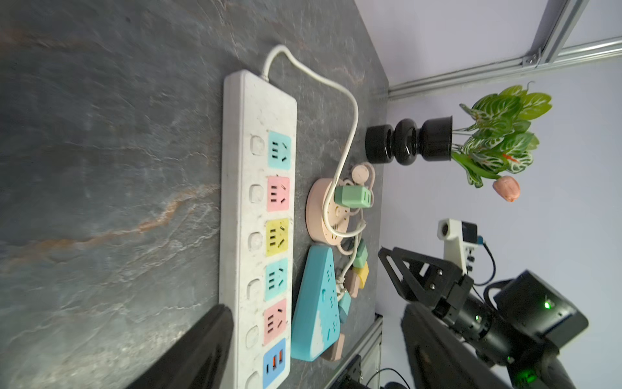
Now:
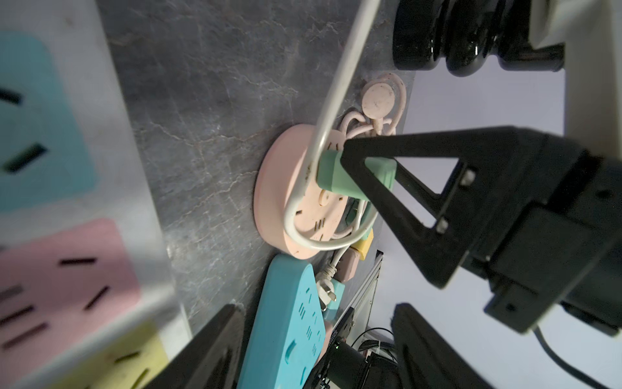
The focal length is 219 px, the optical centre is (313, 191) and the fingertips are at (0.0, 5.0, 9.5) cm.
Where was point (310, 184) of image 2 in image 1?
[332, 201]
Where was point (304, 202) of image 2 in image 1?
[329, 208]
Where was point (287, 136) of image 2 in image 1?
[319, 181]
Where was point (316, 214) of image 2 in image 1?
[334, 220]
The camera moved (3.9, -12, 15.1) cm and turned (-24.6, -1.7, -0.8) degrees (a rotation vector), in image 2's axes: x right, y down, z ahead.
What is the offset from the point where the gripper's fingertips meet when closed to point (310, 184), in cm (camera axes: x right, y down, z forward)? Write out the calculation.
Same point in image 1: (332, 201)
Lens distortion: small
Without the rotation = (332, 201) rotated by (24.6, 1.7, 0.8) degrees = (341, 103)
Shift in y = 103 - 184 = -81 px
Pixels from centre = 103 - 191 = -88 px
Depth = (focal length · move down - pixels from centre · move ahead) / shift = (219 · (-12) - (-88) · 15.1) / (-81) = (-2628 - (-1328.8)) / (-81) = -1299.2 / (-81) = 16.0 cm
Right of the camera = (x - centre x) · depth / focal length = (310 - 313) · 16.0 / 219 = -0.2 cm
Down from the camera = (y - centre y) · depth / focal length = (184 - 191) · 16.0 / 219 = -0.5 cm
Offset = (right, down, depth) - fingertips = (-0.2, -0.5, 16.0) - (0.0, 5.0, 9.5) = (-0.2, -5.5, 6.5) cm
If I closed now, would that point be between the fingertips? no
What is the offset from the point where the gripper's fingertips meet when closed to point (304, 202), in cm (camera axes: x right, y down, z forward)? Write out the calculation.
Same point in image 1: (329, 208)
Lens distortion: small
Without the rotation = (329, 208) rotated by (24.6, 1.7, 0.8) degrees = (337, 111)
Shift in y = 111 - 202 = -91 px
Pixels from centre = 111 - 191 = -80 px
Depth = (focal length · move down - pixels from centre · move ahead) / shift = (219 · (-12) - (-80) · 15.1) / (-91) = (-2628 - (-1208)) / (-91) = -1420 / (-91) = 15.6 cm
Right of the camera = (x - centre x) · depth / focal length = (304 - 313) · 15.6 / 219 = -0.6 cm
Down from the camera = (y - centre y) · depth / focal length = (202 - 191) · 15.6 / 219 = 0.8 cm
Offset = (right, down, depth) - fingertips = (-0.6, 0.8, 15.6) - (0.0, 5.0, 9.5) = (-0.6, -4.2, 6.1) cm
If I closed now, would that point be between the fingertips? no
